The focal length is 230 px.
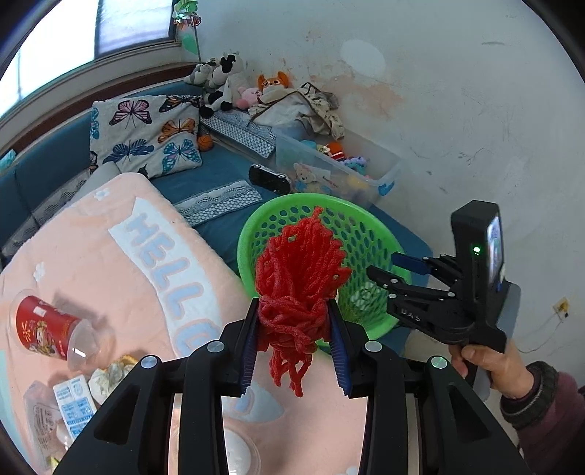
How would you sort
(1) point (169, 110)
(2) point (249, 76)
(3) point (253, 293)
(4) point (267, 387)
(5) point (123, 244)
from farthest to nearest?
1. (2) point (249, 76)
2. (1) point (169, 110)
3. (5) point (123, 244)
4. (3) point (253, 293)
5. (4) point (267, 387)

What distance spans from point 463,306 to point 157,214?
16.71 inches

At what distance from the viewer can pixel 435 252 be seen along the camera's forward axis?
33.35 inches

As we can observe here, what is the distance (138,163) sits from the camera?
76.6cm

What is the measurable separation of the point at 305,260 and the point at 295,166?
71.8cm

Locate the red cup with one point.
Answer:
[44,325]

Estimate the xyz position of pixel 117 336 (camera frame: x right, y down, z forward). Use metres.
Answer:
(-0.213, 0.107, 0.199)

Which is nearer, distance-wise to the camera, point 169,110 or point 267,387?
point 267,387

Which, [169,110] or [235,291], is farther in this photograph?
[169,110]

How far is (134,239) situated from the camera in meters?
0.290

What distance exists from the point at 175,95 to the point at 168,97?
0.059 metres

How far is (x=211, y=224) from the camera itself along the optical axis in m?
0.725

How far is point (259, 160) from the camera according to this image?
3.018 feet

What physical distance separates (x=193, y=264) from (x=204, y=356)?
0.240m

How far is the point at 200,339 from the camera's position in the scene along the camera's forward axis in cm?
22.7

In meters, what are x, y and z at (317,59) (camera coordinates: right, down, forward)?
(0.110, -0.801, 0.698)

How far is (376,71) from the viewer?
59.6 cm

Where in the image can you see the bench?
[110,263]

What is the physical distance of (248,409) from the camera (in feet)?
0.620
